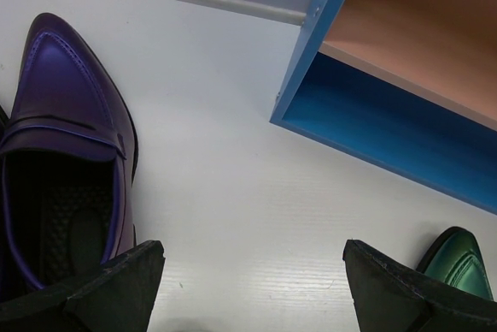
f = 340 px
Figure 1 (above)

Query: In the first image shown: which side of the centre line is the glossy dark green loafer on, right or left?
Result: Right.
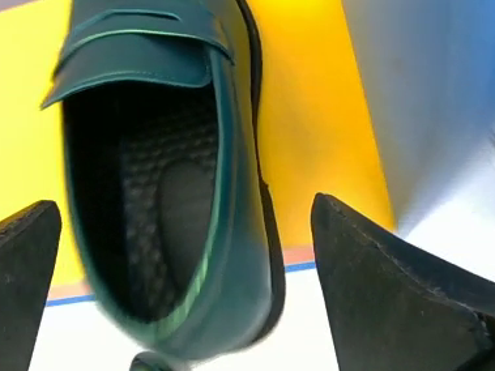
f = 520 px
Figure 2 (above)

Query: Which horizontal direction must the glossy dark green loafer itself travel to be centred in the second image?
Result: Right.
